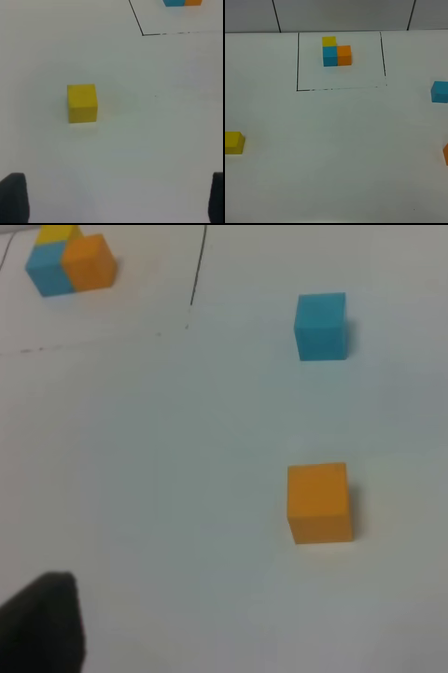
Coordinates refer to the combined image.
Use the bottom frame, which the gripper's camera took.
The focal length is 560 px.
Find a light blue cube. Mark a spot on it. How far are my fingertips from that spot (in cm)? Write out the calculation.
Where the fingertips would meet: at (279, 597), depth ≈ 12.0 cm
Light blue cube: at (320, 326), depth ≈ 45.5 cm
Ahead = object depth - fingertip depth = 45.5 - 12.0 = 33.5 cm
Right of the fingertips ≈ 4.6 cm
Down from the fingertips ≈ -13.3 cm
Total distance = sqrt(ahead^2 + right^2 + down^2) = sqrt(33.5^2 + 4.6^2 + (-13.3)^2) = 36.3 cm
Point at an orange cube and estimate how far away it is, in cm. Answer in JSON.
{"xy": [318, 501], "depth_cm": 36.2}
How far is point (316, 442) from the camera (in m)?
0.435
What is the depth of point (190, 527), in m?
0.408
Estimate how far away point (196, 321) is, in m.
0.550
